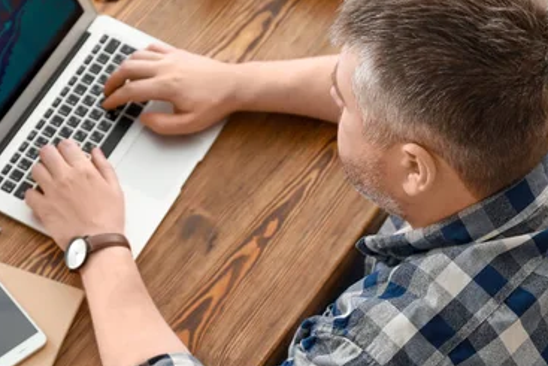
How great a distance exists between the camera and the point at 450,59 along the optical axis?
1.02 m

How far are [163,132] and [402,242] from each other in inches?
17.1

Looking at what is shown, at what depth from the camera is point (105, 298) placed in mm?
1226

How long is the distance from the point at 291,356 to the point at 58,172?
450mm

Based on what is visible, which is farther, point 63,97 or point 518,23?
point 63,97

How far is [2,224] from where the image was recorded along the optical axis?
132 cm

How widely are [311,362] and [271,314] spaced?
0.72 feet

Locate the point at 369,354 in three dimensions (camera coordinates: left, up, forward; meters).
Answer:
(-0.10, -0.19, 1.02)

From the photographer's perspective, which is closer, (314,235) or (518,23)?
(518,23)

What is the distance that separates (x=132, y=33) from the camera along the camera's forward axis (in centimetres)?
149

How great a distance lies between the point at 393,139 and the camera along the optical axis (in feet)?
3.58

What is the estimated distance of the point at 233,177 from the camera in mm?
1384

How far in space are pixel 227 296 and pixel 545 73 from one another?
20.2 inches

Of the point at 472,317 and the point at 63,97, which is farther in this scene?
the point at 63,97

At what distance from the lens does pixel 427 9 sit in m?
1.05

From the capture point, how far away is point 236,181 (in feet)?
4.53

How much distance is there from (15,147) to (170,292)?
324 mm

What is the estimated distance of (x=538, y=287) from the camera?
1.04 metres

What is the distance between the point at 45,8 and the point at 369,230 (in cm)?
58

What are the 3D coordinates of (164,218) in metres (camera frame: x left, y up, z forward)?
(0.16, -0.05, 1.34)

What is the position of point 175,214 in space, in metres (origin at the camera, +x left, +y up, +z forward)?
(0.14, -0.05, 1.34)
